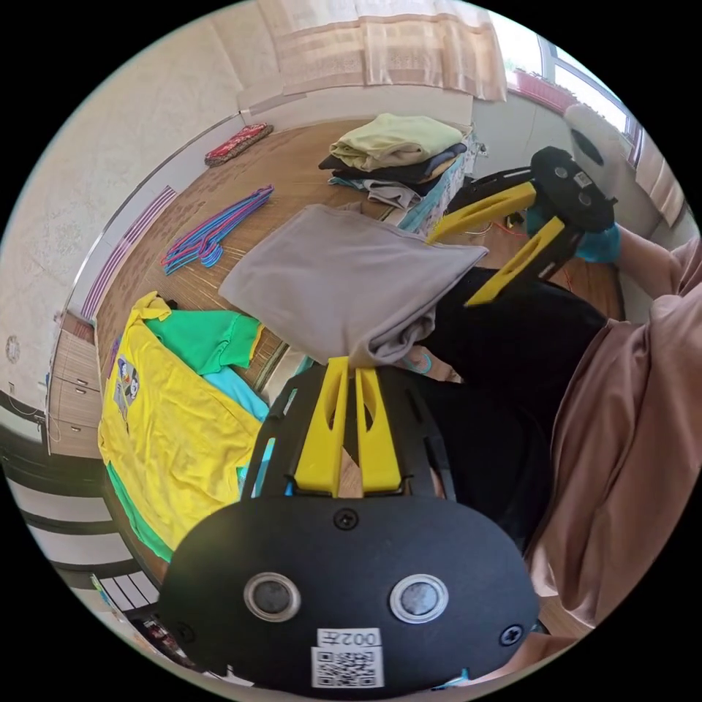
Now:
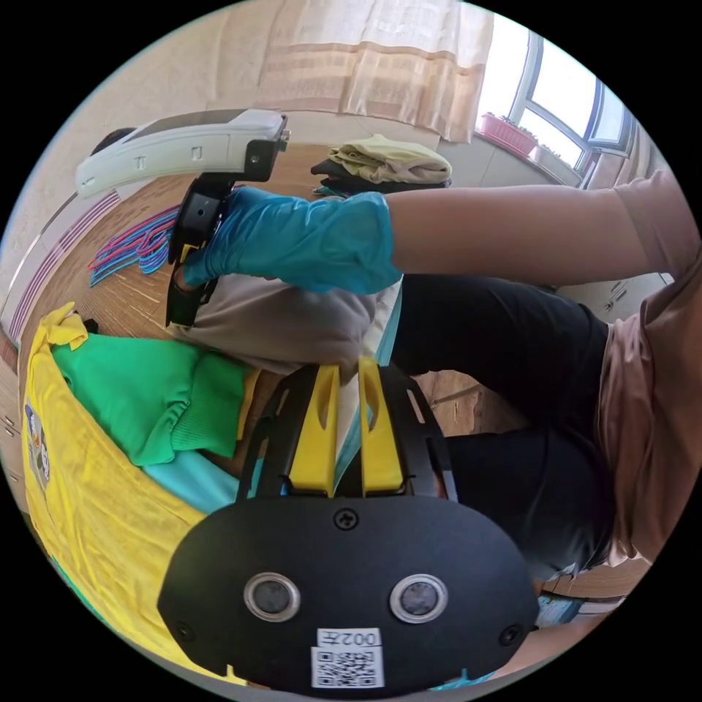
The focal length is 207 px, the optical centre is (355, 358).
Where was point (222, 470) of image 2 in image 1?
[240, 374]
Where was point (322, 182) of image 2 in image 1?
[333, 173]
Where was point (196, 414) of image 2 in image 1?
[232, 346]
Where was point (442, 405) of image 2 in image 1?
hidden
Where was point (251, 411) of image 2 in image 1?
[259, 345]
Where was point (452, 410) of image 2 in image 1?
hidden
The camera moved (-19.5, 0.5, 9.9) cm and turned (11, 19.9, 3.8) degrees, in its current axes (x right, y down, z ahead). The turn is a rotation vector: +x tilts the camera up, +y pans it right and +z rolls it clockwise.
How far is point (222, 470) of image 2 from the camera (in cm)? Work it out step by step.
Same point in image 1: (240, 374)
Lens distortion: too large to triangulate
Estimated depth ≈ 14.8 cm
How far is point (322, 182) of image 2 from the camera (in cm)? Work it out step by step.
Same point in image 1: (333, 173)
Lens distortion: too large to triangulate
Estimated depth ≈ 43.4 cm
